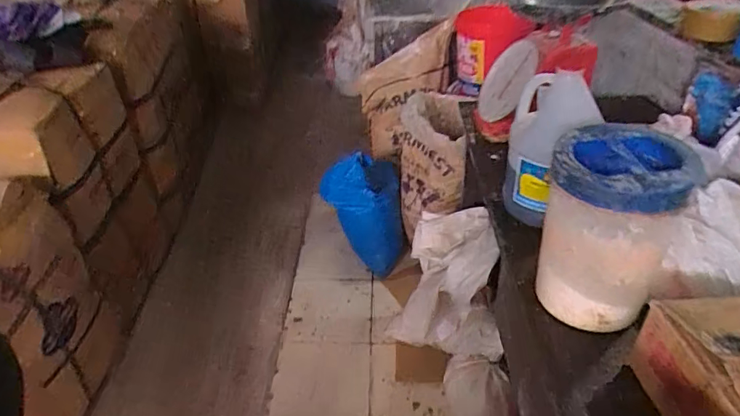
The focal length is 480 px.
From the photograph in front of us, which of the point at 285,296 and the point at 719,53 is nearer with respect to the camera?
the point at 719,53

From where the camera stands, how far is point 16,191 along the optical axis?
1.223 m

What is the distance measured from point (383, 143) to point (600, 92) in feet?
2.826

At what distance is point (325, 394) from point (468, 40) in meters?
1.278

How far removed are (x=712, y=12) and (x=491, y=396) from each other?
43.55 inches

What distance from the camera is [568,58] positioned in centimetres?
107.0

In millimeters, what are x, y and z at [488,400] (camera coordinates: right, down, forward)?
(333, 542, 1349)

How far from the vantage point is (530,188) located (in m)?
0.823

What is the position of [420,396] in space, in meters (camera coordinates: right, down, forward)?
(0.149, 0.561, 1.428)

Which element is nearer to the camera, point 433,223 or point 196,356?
point 433,223

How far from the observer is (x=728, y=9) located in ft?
3.577

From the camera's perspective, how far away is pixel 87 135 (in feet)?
4.463

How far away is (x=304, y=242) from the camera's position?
2119mm

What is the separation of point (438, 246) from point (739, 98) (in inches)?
30.70

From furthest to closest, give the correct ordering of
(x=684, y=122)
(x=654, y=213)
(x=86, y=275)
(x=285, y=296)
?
(x=285, y=296) > (x=86, y=275) > (x=684, y=122) > (x=654, y=213)

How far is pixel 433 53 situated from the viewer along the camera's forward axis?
185.1cm

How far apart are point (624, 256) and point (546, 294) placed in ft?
0.442

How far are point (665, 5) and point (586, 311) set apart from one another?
1015mm

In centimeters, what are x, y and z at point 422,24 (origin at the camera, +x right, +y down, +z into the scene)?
(21.7, -75.5, 198.1)

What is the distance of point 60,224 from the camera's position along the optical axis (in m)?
1.262

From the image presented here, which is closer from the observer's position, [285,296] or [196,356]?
[196,356]

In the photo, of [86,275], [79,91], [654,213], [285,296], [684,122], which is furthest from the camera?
[285,296]

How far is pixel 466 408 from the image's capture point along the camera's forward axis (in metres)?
1.370
